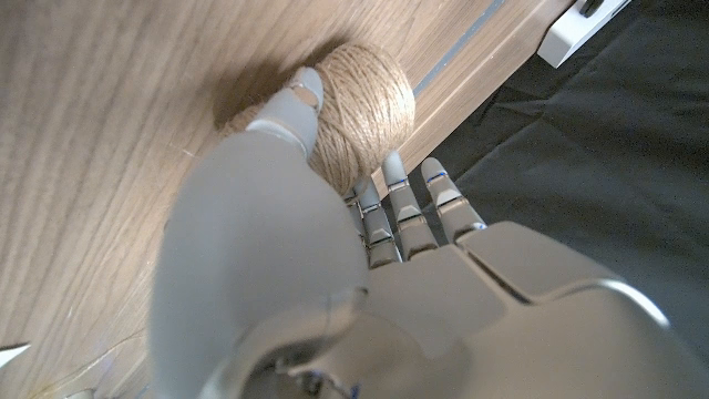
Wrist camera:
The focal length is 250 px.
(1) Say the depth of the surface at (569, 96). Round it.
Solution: It's 17 inches away.
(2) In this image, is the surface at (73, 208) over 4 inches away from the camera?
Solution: Yes
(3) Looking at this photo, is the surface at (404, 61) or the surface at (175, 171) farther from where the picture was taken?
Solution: The surface at (404, 61), I'd say.
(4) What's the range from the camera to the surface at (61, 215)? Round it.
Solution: Estimated at 5 inches.
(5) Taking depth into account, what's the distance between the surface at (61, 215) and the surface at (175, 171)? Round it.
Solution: Approximately 2 inches.
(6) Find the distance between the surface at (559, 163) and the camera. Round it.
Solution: Somewhere near 17 inches.
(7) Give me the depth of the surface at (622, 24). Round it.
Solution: Around 16 inches.
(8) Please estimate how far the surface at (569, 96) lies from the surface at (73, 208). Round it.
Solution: I'd say 25 inches.
